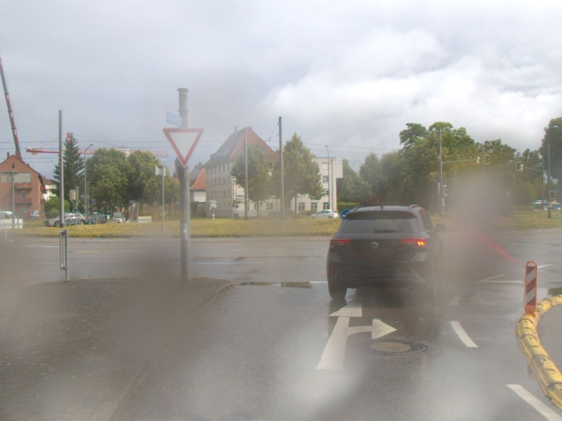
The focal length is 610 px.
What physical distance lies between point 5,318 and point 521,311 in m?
6.92

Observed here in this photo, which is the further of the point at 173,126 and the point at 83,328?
the point at 173,126

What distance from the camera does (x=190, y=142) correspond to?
39.4ft

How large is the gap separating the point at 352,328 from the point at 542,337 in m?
2.25

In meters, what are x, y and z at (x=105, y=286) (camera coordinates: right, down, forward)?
(-3.34, 1.38, 11.70)

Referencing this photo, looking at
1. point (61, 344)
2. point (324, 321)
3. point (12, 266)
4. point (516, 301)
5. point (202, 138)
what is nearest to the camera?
point (61, 344)

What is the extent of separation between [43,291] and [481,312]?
7467 millimetres

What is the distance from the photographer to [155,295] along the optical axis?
10092 mm

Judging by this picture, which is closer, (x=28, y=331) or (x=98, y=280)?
(x=28, y=331)

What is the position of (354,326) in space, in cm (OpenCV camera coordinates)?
(96, 144, 805)

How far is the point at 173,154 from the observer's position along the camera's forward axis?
40.5ft

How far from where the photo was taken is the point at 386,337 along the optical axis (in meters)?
9.41

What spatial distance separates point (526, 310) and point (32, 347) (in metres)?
6.28

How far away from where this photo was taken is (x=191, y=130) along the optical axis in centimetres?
1200

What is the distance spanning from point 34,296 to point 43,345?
4160mm

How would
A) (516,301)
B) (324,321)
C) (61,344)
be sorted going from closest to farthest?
(61,344) → (516,301) → (324,321)

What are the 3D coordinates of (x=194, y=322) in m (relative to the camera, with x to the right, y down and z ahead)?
(-1.18, 1.46, 8.39)

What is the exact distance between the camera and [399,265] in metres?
9.59

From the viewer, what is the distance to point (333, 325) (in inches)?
316

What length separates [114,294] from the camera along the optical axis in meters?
10.3

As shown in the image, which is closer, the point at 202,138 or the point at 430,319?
the point at 430,319

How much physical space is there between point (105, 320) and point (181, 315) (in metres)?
0.96

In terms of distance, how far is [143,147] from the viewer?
1223 cm
